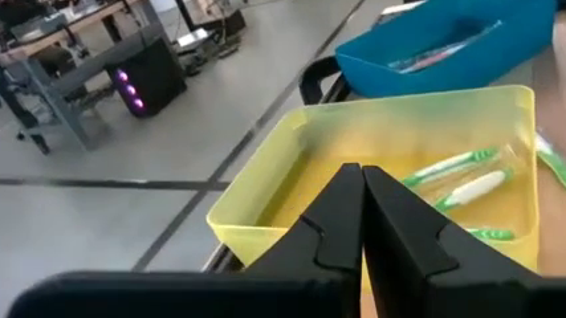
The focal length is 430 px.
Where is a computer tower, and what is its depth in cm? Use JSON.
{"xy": [147, 76], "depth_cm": 333.3}
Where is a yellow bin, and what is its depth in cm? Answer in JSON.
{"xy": [396, 134], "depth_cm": 45.4}
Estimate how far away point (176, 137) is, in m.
2.898
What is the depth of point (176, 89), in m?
3.575
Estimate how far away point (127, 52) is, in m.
3.333
